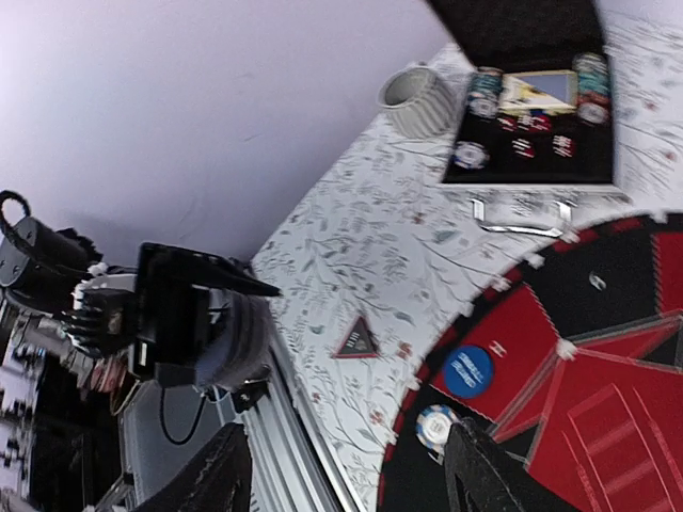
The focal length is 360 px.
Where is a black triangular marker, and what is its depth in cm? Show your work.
Pixel: (356, 346)
Opposite edges: (354, 323), (354, 357)
Apparent size = 357 - 323 = 34 px
Actual size ≈ 4.1 cm
Distance from the camera = focal length * actual size / apparent size = 360 * 4.1 / 34 = 43.4 cm
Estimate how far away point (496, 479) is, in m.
0.06
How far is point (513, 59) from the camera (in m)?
0.39
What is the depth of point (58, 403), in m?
2.55
